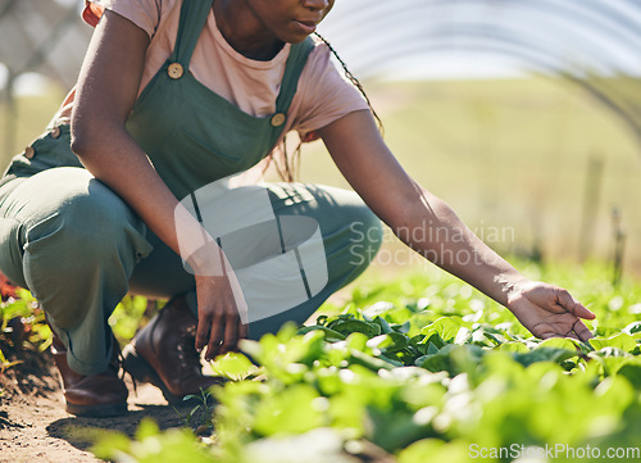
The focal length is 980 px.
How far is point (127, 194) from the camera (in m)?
1.517
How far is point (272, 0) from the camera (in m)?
1.618
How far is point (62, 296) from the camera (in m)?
1.540
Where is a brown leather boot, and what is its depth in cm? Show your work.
Position in the image: (168, 354)
Endpoints: (160, 311), (178, 403)
Size in the image = sqrt((178 - 160)^2 + (403 - 311)^2) = 94 px
Physical size ≈ 17.0 cm
Distance from the camera = focal length * physical size / size in the image = 980 * 17.0 / 94 = 177.2 cm
